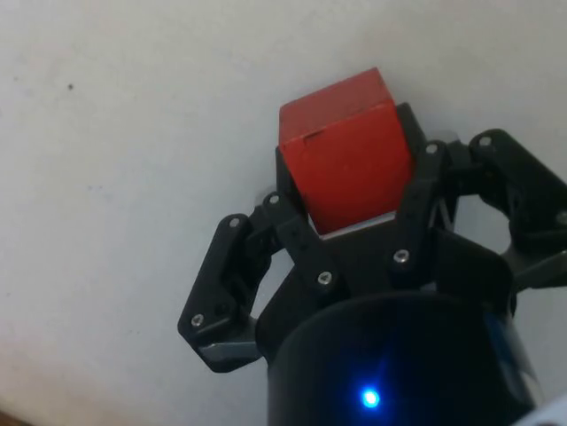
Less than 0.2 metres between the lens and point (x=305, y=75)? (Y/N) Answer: N
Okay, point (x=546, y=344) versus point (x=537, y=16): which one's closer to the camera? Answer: point (x=537, y=16)
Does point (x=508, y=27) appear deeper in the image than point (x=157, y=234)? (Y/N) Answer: N
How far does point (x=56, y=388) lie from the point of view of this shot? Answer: 0.427 metres
